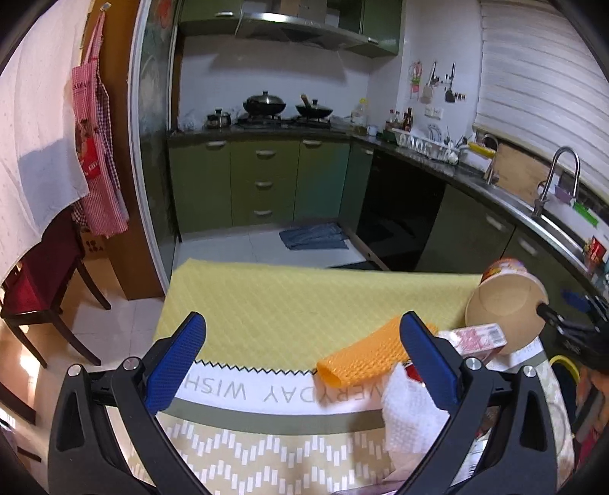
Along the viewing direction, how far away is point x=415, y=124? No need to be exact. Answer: 1.49m
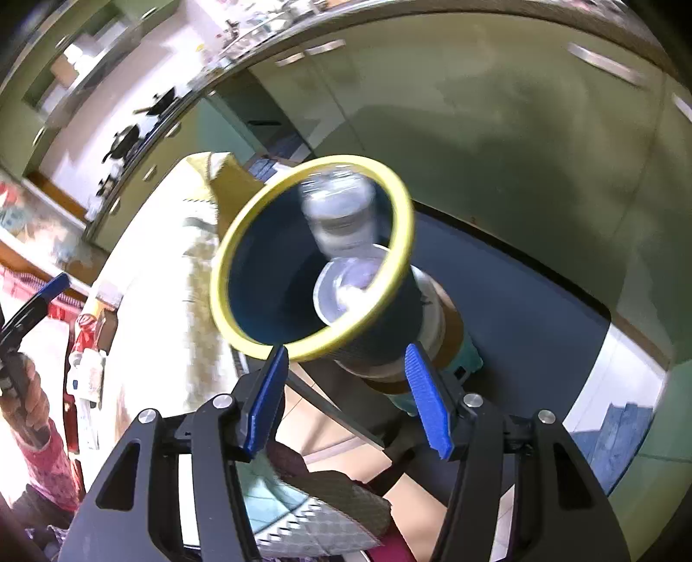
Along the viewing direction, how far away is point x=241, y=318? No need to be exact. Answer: 0.28m
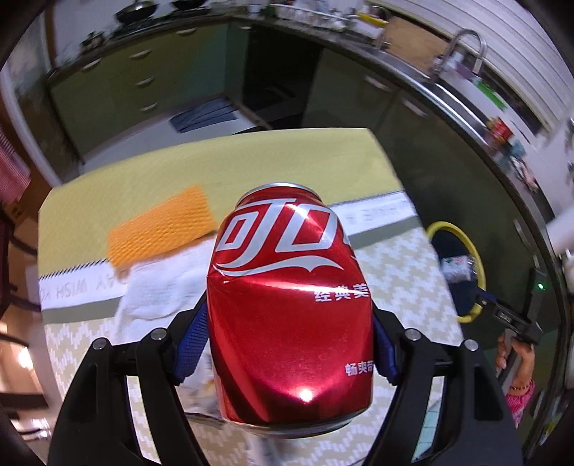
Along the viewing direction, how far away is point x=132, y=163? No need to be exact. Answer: 0.26m
